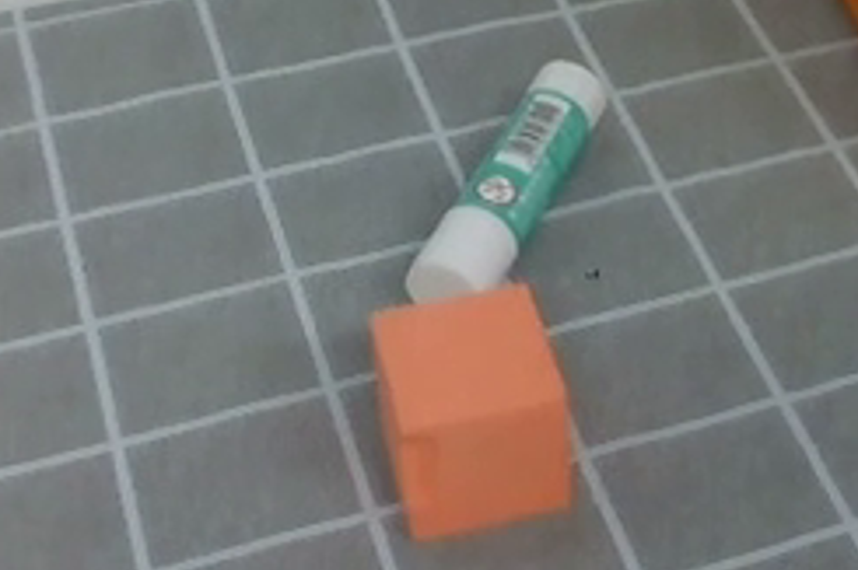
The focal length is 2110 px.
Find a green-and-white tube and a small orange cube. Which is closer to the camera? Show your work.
Green-and-white tube: at (471, 253), depth: about 51.7 cm
Small orange cube: at (471, 375), depth: about 45.6 cm
Comparison: 45.6 < 51.7
Closer: small orange cube
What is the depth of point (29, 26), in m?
0.612
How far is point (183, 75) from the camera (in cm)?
59.5
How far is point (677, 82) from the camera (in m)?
0.595
